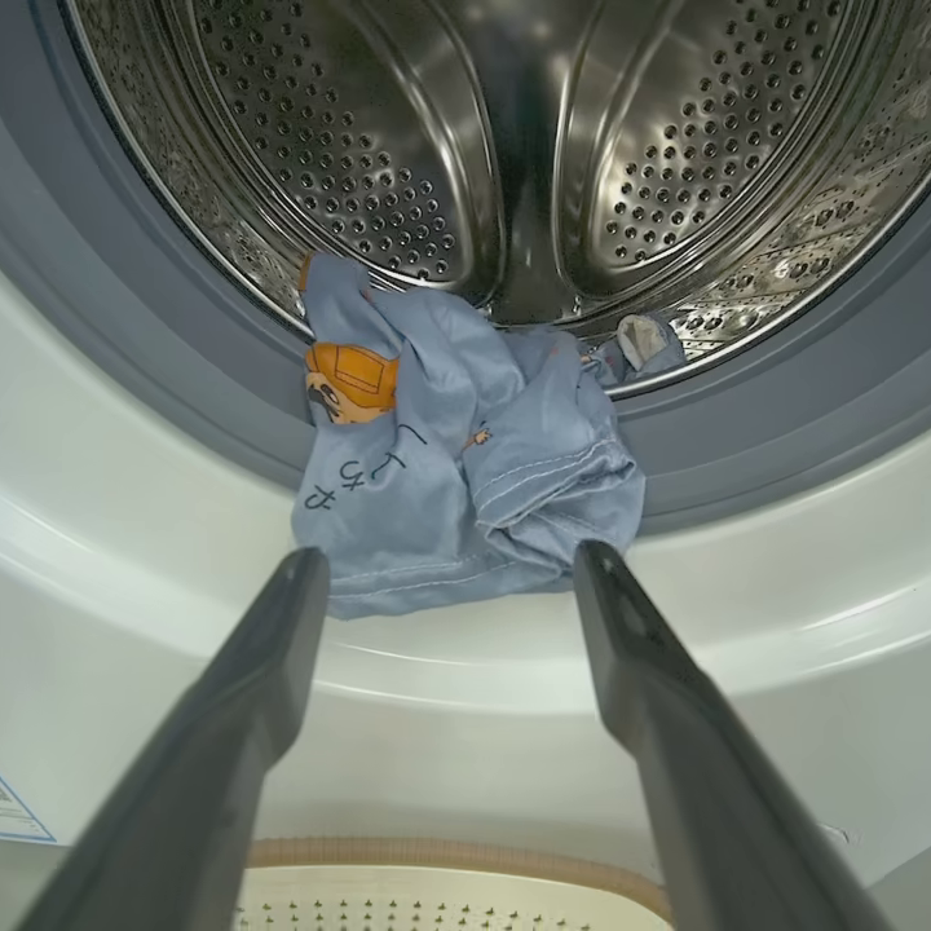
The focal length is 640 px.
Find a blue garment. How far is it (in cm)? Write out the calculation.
Location: (455, 493)
Opposite edges: (316, 436), (624, 450)
Apparent span = √((624 - 316)² + (450 - 436)²) = 308 px
Physical span ≈ 9.5 cm
Depth = focal length × physical span / apparent span = 640 × 9.5 / 308 = 19.7 cm
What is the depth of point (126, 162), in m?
0.196
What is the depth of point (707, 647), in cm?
24.3
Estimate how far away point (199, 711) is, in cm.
7.2
